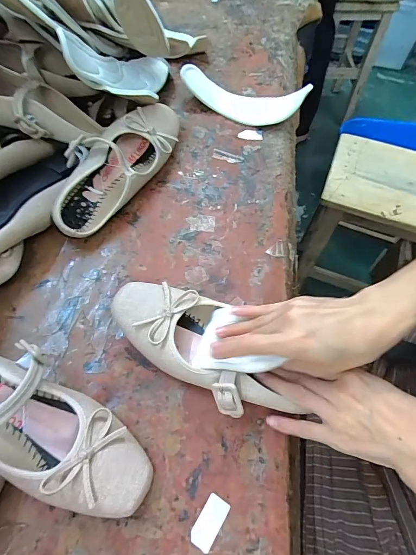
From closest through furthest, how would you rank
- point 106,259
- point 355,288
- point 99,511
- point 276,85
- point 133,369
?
1. point 99,511
2. point 133,369
3. point 106,259
4. point 276,85
5. point 355,288

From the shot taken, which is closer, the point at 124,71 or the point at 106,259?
the point at 106,259

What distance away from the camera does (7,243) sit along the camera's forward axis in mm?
379

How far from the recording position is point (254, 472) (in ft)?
1.034

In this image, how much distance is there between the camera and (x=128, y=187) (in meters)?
0.430

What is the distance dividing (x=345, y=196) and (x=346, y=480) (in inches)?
22.77

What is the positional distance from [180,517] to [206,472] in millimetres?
42

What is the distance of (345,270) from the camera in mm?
1244

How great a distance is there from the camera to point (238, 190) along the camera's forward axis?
486mm

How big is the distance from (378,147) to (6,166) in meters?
0.809

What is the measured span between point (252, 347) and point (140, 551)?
0.656 ft

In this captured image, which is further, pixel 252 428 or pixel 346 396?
pixel 252 428

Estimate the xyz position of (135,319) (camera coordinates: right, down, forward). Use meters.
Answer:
(-0.076, 0.043, 0.346)

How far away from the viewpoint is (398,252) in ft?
3.499

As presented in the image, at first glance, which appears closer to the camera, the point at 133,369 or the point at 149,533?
the point at 149,533

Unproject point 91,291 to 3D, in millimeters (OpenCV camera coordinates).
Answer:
(-142, 17, 403)

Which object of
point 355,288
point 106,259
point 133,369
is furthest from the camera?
point 355,288

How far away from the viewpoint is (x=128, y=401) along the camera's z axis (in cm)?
34.4

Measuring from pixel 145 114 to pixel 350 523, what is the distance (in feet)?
1.829

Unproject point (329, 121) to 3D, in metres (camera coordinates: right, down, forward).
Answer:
(0.581, -0.745, 1.586)

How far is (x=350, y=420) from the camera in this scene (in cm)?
28.4

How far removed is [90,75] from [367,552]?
0.619 m

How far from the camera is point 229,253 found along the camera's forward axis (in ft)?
1.415
